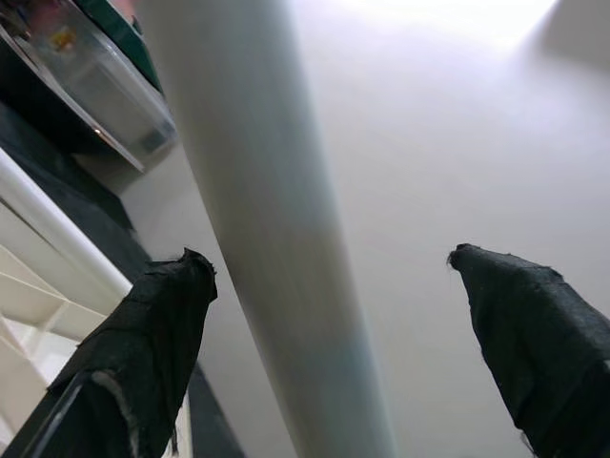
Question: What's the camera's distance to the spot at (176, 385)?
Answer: 3 inches.

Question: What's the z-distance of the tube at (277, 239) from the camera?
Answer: 3 inches.

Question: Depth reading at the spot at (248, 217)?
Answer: 3 inches.

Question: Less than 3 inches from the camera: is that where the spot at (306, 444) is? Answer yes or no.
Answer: No.

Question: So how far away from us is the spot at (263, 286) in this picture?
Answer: 4 inches.

